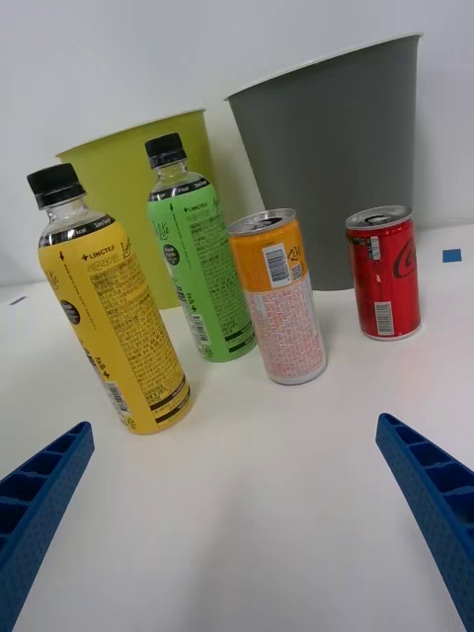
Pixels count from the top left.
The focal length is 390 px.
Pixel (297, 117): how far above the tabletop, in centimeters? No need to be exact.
approx. 19 cm
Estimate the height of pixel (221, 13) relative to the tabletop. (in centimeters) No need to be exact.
approx. 32 cm
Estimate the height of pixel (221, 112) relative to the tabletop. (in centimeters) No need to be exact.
approx. 22 cm
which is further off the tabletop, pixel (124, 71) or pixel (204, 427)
pixel (124, 71)
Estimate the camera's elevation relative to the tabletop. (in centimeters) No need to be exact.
approx. 20 cm
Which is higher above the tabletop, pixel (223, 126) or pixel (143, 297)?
pixel (223, 126)
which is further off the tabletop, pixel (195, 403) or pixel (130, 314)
pixel (130, 314)
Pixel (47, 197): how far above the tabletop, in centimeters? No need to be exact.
approx. 19 cm
